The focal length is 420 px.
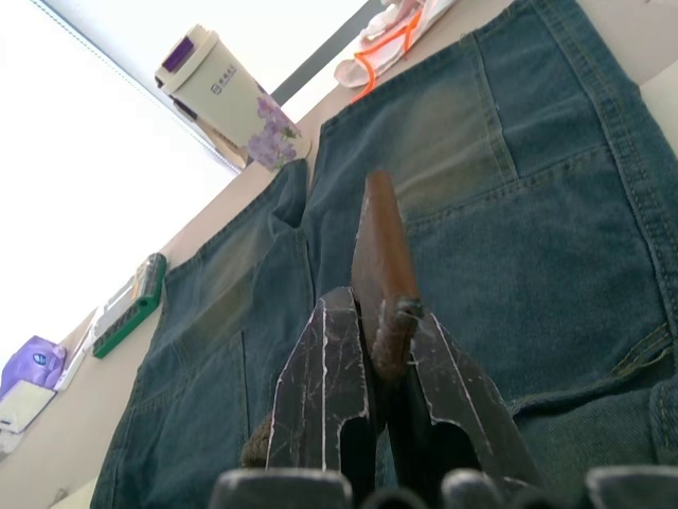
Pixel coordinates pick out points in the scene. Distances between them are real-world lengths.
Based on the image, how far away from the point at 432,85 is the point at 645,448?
0.348 metres

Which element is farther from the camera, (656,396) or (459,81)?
(459,81)

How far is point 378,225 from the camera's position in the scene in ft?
0.231

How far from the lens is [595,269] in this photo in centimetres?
20.3

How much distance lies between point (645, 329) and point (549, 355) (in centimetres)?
4.1

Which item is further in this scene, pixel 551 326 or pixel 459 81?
pixel 459 81

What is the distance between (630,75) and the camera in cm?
26.0

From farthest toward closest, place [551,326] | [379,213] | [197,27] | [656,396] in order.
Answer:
1. [197,27]
2. [551,326]
3. [656,396]
4. [379,213]

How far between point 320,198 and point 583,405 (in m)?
0.284

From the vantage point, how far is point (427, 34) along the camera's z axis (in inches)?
18.99

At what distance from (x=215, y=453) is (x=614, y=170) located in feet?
1.077

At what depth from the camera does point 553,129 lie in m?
0.268

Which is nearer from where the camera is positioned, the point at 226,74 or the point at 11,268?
the point at 226,74

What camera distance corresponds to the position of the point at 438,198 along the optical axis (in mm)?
307

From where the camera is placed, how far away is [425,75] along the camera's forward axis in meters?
0.419

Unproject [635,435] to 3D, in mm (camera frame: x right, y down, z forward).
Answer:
(103, 63, 145)

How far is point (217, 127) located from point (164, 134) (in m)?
0.391

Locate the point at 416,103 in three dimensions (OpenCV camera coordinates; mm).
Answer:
(74, -148, 404)

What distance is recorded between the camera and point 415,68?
0.428m

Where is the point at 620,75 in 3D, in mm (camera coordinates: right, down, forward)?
(175, -113, 257)

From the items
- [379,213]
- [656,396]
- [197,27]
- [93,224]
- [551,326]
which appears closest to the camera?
[379,213]

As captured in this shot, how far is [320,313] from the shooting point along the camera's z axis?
7.6cm

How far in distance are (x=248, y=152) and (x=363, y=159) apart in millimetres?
183
